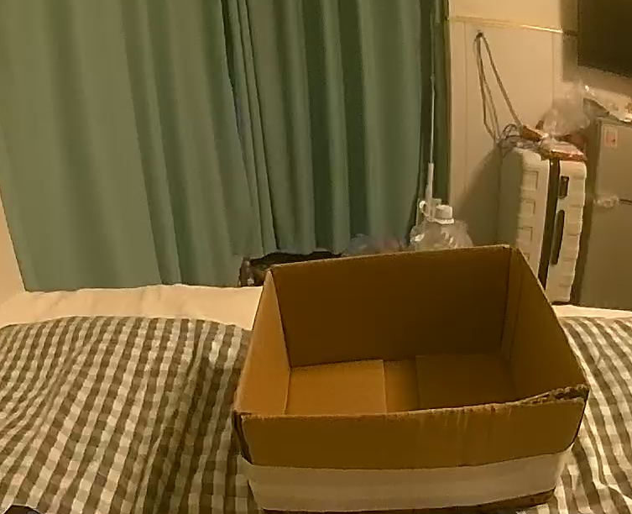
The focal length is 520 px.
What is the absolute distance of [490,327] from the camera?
0.45 m

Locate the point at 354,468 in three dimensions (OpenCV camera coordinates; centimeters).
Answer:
(2.5, 12.3, 28.7)

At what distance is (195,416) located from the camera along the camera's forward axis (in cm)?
41.6

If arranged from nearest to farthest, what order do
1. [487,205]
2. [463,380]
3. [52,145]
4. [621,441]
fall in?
[621,441]
[463,380]
[52,145]
[487,205]

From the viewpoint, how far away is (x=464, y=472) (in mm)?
284

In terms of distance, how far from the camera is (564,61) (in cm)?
194.1

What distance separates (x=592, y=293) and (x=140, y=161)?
5.616 feet

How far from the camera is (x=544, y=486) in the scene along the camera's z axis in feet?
0.97

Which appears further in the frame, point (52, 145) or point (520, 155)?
point (520, 155)

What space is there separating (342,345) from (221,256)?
1474 mm

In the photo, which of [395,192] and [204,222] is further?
[395,192]

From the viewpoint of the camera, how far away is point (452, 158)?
7.261 feet

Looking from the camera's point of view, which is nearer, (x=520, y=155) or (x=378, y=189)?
(x=520, y=155)

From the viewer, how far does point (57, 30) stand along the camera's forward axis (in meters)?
0.94

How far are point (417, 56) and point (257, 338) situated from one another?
2075 millimetres

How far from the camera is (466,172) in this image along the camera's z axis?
7.266ft

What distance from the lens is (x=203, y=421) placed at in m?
0.41

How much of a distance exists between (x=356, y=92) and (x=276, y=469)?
6.912 feet

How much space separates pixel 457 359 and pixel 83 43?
103.2 centimetres

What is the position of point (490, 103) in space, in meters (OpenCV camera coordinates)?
(0.752, -0.683, 2.083)

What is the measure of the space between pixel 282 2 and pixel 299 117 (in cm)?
53.5

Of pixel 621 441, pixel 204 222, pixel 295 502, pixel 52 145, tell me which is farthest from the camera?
pixel 204 222

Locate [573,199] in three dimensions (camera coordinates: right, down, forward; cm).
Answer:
(94.7, -24.9, 173.9)
